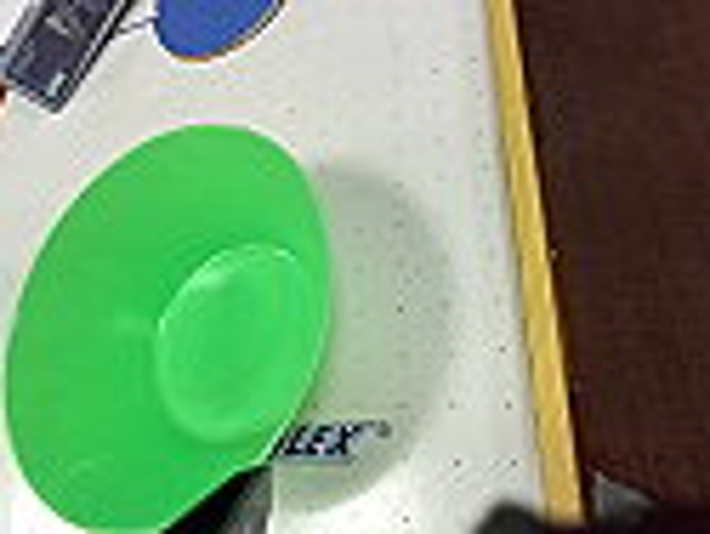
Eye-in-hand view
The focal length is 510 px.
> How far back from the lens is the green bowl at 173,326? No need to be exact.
32 cm
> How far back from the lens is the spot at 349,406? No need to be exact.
25 cm
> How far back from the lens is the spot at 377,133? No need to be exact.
30 cm
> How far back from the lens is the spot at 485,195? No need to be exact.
26 cm
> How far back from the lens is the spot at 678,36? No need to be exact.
104 cm
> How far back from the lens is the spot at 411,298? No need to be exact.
26 cm
